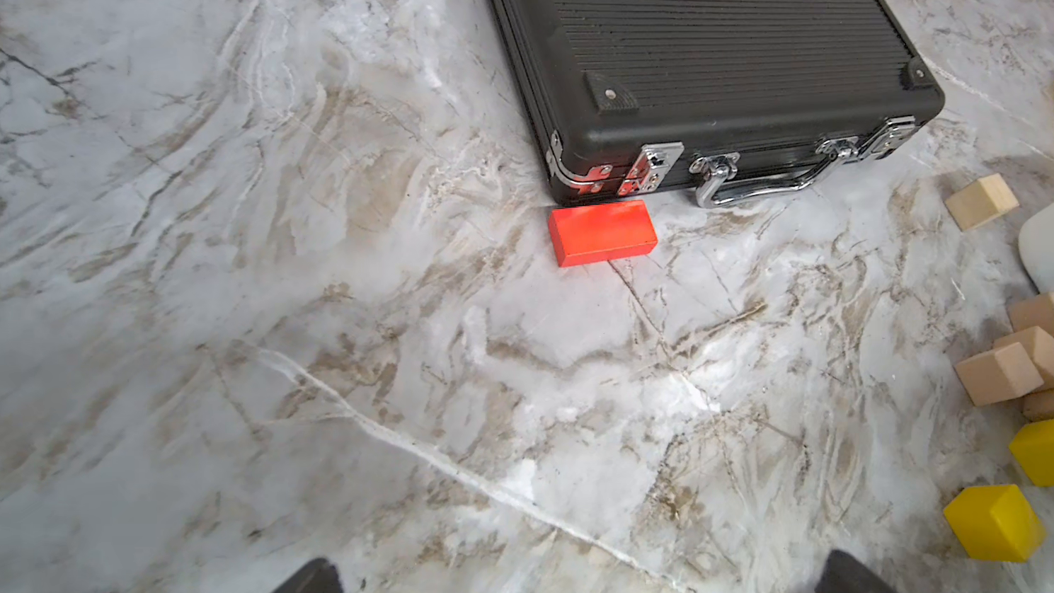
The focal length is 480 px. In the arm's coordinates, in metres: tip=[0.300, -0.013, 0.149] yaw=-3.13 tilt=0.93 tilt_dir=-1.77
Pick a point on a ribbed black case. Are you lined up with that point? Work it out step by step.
Ribbed black case: at (702, 27)
Going straight down, the gripper lands at: (499, 560)
Gap right in the image ≈ 0.099 m
Gap up in the image ≈ 0.277 m
Image right, in the arm's axes = (cos(yaw), sin(yaw)) = (cos(-3.13), sin(-3.13)) = (-1.000, -0.012)
Image up, in the arm's axes = (-sin(yaw), cos(yaw)) = (0.012, -1.000)
Move = gap right × image right + gap up × image up = 0.099 × (-1.000, -0.012) + 0.277 × (0.012, -1.000) = (-0.096, -0.278) m
Target = tip + move = (0.300, -0.013) + (-0.096, -0.278) = (0.204, -0.291) m
Length of the move = √((-0.096)² + (-0.278)²) = 0.294 m
Lined up (within 0.02 m)? 0.294 ≥ 0.02, so no
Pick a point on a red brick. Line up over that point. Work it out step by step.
Red brick: at (603, 233)
Going straight down, the gripper lands at: (499, 560)
Gap right in the image ≈ 0.048 m
Gap up in the image ≈ 0.160 m
Image right, in the arm's axes = (cos(yaw), sin(yaw)) = (cos(-3.13), sin(-3.13)) = (-1.000, -0.012)
Image up, in the arm's axes = (-sin(yaw), cos(yaw)) = (0.012, -1.000)
Move = gap right × image right + gap up × image up = 0.048 × (-1.000, -0.012) + 0.160 × (0.012, -1.000) = (-0.046, -0.161) m
Target = tip + move = (0.300, -0.013) + (-0.046, -0.161) = (0.254, -0.174) m
Length of the move = √((-0.046)² + (-0.161)²) = 0.167 m
Lined up before moving (within 0.02 m)? 0.167 ≥ 0.02, so no
